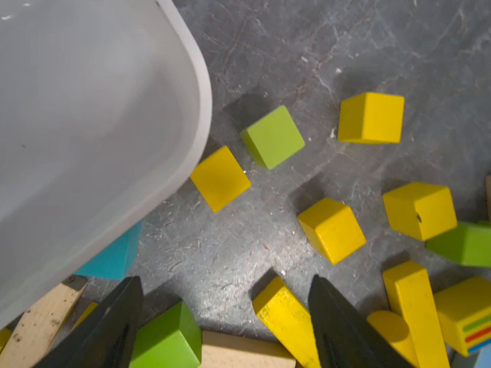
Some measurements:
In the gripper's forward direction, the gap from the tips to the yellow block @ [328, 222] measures 6 cm.
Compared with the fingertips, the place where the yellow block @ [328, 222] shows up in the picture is higher.
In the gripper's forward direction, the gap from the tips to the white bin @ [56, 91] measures 10 cm.
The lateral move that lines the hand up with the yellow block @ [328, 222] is 7 cm to the right.
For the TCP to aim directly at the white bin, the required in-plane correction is 11 cm to the left and 6 cm up.
